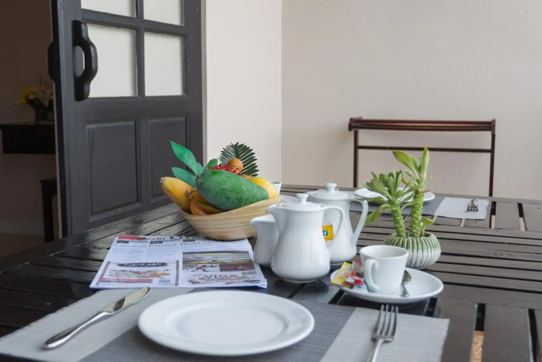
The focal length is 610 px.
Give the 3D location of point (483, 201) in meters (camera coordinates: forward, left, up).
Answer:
(1.69, -0.58, -0.06)

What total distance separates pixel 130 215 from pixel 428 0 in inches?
84.7

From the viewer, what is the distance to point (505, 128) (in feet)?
11.3

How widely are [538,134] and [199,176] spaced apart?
2.73m

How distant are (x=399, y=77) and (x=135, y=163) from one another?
1837 mm

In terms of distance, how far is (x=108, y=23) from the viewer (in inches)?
87.6

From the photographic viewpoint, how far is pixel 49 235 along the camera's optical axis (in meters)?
3.12

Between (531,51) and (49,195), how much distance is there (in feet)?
8.78

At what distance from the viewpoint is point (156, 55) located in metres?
2.58

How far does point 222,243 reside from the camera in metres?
1.18

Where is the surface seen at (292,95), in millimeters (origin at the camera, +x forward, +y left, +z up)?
(3894, -138, 545)

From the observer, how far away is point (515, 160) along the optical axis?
11.4 feet

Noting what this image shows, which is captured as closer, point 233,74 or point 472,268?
point 472,268

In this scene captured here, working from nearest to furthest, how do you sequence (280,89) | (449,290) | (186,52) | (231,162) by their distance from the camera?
1. (449,290)
2. (231,162)
3. (186,52)
4. (280,89)

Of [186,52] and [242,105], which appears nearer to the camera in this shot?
[186,52]

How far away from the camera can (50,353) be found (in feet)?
2.18

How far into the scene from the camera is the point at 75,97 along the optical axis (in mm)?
2046

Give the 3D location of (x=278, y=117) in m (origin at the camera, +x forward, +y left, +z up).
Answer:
(3.90, -0.04, 0.40)

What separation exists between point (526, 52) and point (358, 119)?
97 cm

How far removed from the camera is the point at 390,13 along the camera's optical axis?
359 cm

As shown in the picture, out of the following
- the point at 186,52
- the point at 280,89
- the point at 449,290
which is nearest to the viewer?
the point at 449,290

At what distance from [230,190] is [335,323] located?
48 centimetres

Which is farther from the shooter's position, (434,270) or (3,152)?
(3,152)
